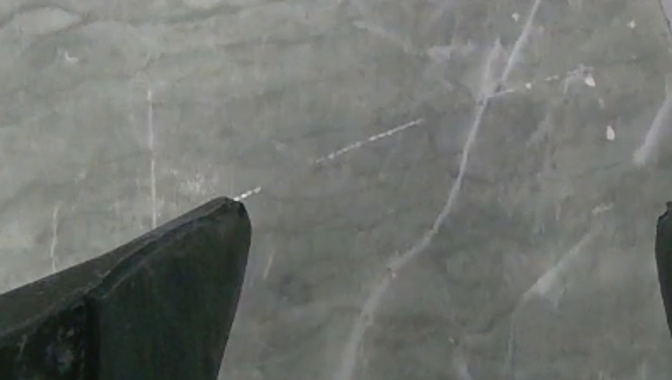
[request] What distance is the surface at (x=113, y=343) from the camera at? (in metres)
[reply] I'd estimate 0.105 metres.
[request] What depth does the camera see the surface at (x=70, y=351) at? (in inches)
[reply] Close to 3.8 inches.
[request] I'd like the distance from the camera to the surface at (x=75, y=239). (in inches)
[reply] 7.5 inches, roughly.
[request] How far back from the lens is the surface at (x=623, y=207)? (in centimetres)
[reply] 18.1 centimetres or so.
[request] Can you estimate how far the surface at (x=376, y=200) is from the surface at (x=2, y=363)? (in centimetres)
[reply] Best guess: 11.3 centimetres.
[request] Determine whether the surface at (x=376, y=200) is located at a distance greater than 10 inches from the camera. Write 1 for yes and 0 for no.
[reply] 0
